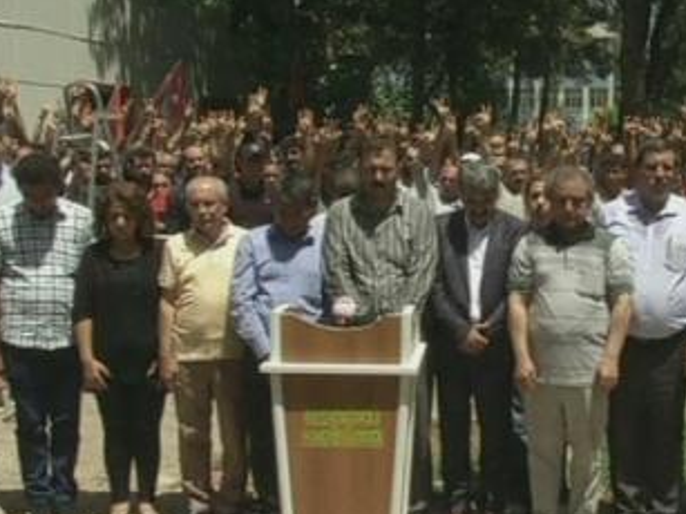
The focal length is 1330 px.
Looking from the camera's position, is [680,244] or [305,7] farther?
[305,7]

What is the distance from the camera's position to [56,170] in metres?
7.18

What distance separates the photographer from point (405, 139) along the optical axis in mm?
9776

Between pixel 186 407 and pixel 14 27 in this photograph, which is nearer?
pixel 186 407

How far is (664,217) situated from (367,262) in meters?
1.52

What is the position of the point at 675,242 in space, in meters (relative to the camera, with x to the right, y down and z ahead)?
(1.67, -0.07, 6.58)

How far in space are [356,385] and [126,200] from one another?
6.67 feet

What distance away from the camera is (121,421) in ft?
23.5

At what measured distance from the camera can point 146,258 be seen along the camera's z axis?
699cm

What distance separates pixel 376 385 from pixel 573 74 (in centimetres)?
3137

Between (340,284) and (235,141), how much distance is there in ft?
10.1

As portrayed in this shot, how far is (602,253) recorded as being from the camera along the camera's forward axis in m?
6.44

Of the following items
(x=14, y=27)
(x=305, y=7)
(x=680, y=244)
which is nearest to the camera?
(x=680, y=244)

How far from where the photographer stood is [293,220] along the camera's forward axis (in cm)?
674

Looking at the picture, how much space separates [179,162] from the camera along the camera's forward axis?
1025cm

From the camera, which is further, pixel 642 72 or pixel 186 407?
pixel 642 72

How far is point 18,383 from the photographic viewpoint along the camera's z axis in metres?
7.06

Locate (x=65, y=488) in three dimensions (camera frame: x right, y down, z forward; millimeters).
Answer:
(-1457, 1224, 7264)

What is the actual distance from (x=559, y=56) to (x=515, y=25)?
6979 millimetres

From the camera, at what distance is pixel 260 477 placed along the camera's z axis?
23.0 ft

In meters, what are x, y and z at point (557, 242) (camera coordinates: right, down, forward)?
(1.05, -0.07, 6.48)

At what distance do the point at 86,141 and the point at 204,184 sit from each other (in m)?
4.62

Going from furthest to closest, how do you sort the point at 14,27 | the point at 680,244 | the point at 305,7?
the point at 305,7 > the point at 14,27 > the point at 680,244
